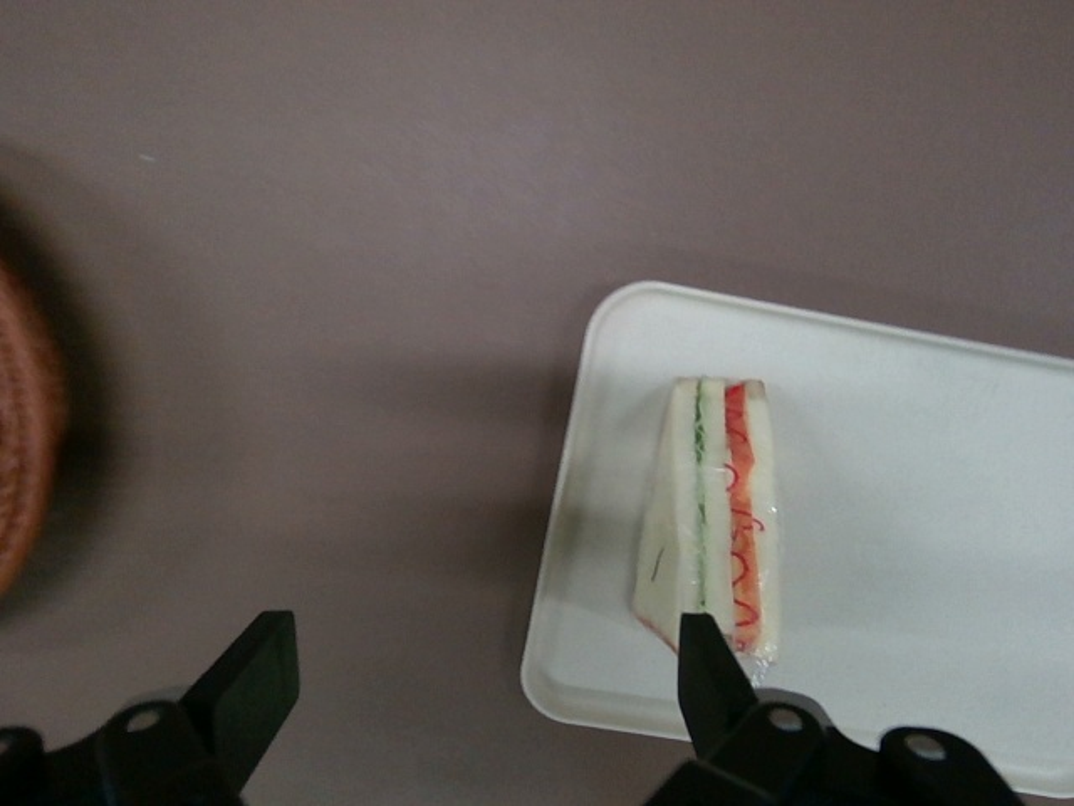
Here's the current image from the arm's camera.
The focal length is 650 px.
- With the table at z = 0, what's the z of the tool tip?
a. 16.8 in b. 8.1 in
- b. 8.1 in
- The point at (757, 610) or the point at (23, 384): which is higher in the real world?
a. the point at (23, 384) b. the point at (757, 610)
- b. the point at (757, 610)
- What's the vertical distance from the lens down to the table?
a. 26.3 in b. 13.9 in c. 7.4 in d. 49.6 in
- b. 13.9 in
